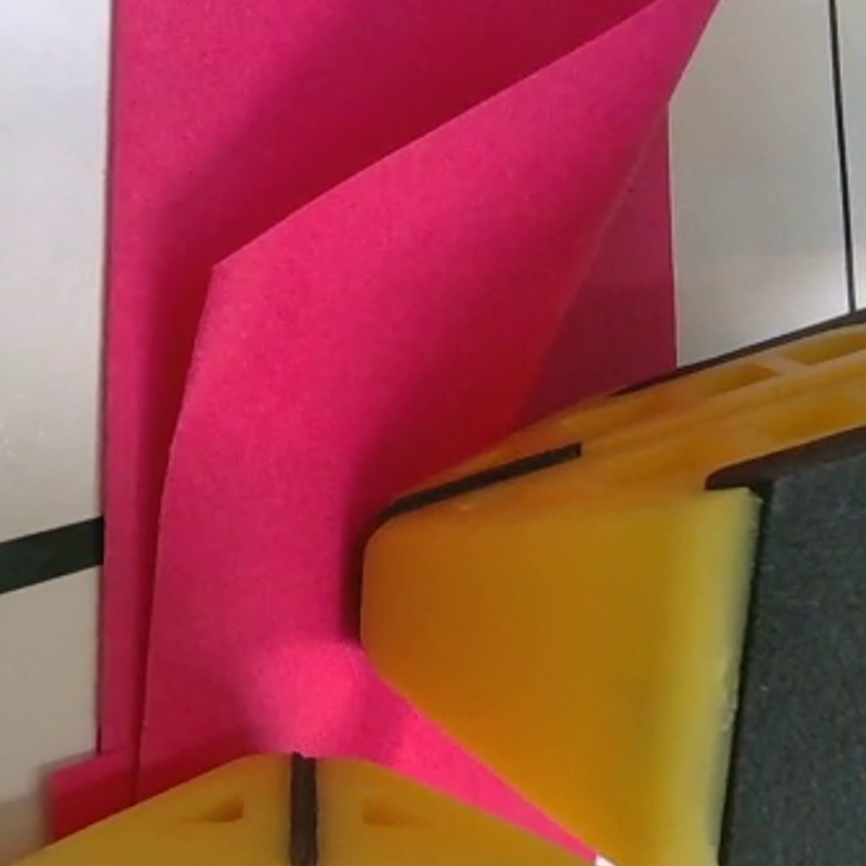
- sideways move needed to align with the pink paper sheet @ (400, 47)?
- 1.1 centimetres right
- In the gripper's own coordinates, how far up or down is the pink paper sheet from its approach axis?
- 6.1 centimetres up
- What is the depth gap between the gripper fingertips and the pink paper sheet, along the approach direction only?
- 5.0 centimetres
